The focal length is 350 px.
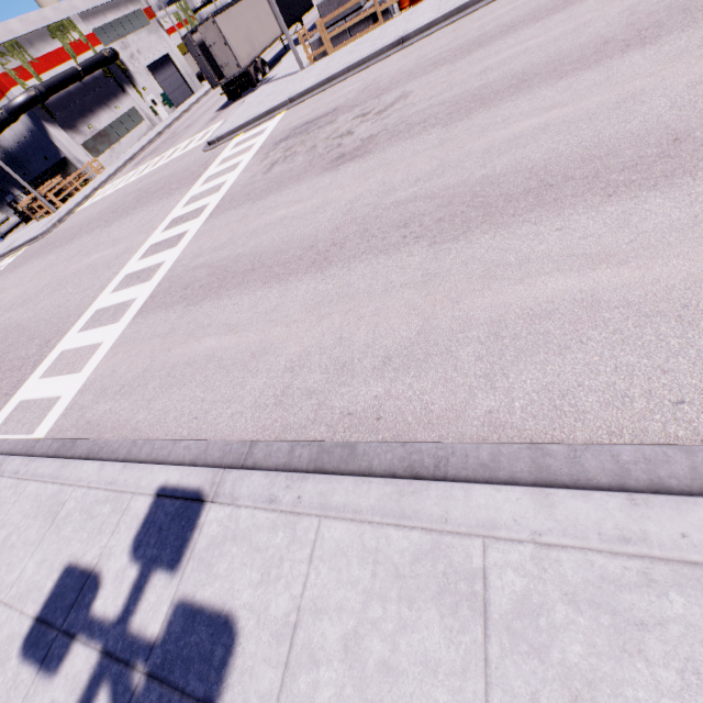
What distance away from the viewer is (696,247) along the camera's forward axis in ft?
10.3

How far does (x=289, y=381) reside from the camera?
439 centimetres

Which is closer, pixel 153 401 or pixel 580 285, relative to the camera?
pixel 580 285

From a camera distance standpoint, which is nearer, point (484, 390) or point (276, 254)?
point (484, 390)

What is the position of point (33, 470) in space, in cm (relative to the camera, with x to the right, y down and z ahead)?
(-471, 176, 520)

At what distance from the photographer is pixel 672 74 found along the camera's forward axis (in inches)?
189

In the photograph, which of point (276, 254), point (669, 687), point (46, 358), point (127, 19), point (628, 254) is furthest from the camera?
point (127, 19)

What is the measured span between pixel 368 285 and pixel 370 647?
3871 millimetres

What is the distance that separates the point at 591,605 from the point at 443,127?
25.3 feet

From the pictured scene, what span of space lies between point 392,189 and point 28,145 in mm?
43249

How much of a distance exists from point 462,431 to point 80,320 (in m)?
10.7

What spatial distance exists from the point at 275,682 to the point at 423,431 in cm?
205

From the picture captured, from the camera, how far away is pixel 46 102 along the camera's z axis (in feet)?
100

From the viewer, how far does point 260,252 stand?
23.4 ft

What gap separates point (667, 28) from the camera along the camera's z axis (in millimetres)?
5582

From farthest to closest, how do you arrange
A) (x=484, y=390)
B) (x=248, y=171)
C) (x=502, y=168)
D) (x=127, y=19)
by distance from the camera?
(x=127, y=19), (x=248, y=171), (x=502, y=168), (x=484, y=390)

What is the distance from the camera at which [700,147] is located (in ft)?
12.5

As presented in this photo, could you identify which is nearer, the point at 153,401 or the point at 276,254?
the point at 153,401

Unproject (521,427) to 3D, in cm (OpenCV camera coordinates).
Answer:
(137, 62, 285)

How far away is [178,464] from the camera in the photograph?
4250 millimetres

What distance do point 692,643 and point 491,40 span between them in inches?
467

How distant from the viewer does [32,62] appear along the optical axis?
2995 centimetres

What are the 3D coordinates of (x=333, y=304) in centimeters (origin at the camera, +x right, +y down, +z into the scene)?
(-26, -66, 497)
